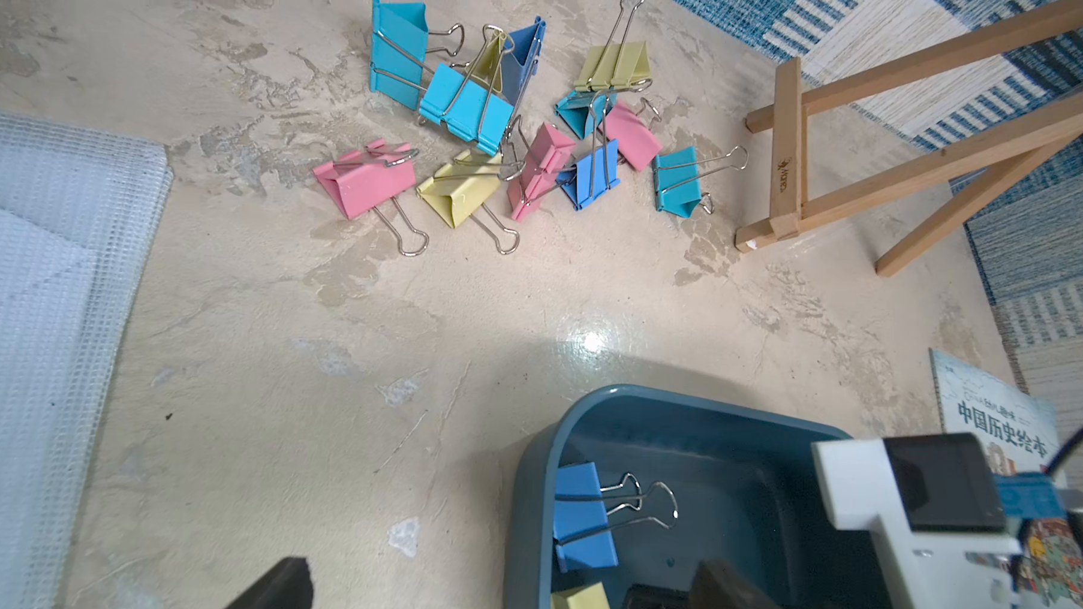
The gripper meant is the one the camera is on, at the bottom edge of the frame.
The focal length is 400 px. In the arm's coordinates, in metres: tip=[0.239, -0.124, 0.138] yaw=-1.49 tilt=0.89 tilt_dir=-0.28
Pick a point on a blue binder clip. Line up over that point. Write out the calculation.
Blue binder clip: at (395, 26)
Spot straight below the gripper: (411, 538)
Gap right in the picture: about -0.037 m
Gap up in the picture: about 0.255 m
Picture right, in the arm's axes = (cos(yaw), sin(yaw)) = (cos(-1.49), sin(-1.49)) = (0.081, -0.997)
Picture up, in the arm's axes = (-sin(yaw), cos(yaw)) = (0.997, 0.081)
Move = gap right * picture right + gap up * picture up = -0.037 * (0.081, -0.997) + 0.255 * (0.997, 0.081) = (0.251, 0.058) m
New position = tip + move = (0.239, -0.124) + (0.251, 0.058) = (0.490, -0.066) m
Distance to move = sqrt(0.251^2 + 0.058^2) = 0.258 m
Lined up before moving (within 0.02 m)? 0.258 >= 0.02, so no
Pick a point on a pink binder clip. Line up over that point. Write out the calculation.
Pink binder clip: at (551, 148)
Spot straight below the gripper: (411, 538)
Gap right in the picture: about 0.058 m
Gap up in the picture: about 0.202 m
Picture right, in the arm's axes = (cos(yaw), sin(yaw)) = (cos(-1.49), sin(-1.49)) = (0.081, -0.997)
Picture up, in the arm's axes = (-sin(yaw), cos(yaw)) = (0.997, 0.081)
Move = gap right * picture right + gap up * picture up = 0.058 * (0.081, -0.997) + 0.202 * (0.997, 0.081) = (0.206, -0.041) m
New position = tip + move = (0.239, -0.124) + (0.206, -0.041) = (0.445, -0.165) m
Distance to move = sqrt(0.206^2 + (-0.041)^2) = 0.210 m
Lined up before moving (within 0.02 m)? 0.210 >= 0.02, so no
